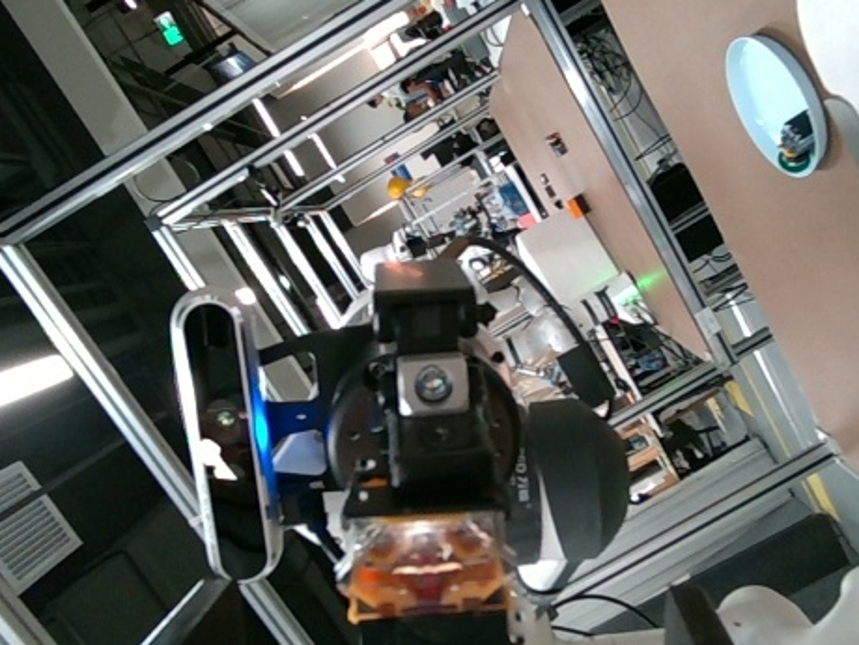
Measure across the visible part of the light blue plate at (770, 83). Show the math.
True size ≈ 17.5 cm
Edges: (745, 39), (812, 172)
Size in pixels = √((812 − 745)² + (172 − 39)²) = 149 px
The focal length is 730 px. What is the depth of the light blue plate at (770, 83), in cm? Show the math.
Depth = focal length × true size / size in pixels = 730 × 17.5 / 149 = 85.7 cm
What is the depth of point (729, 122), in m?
1.073
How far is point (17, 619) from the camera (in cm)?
86.6
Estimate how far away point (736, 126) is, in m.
1.052
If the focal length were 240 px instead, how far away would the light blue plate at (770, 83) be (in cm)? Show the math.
Depth = focal length × true size / size in pixels = 240 × 17.5 / 149 = 28.2 cm
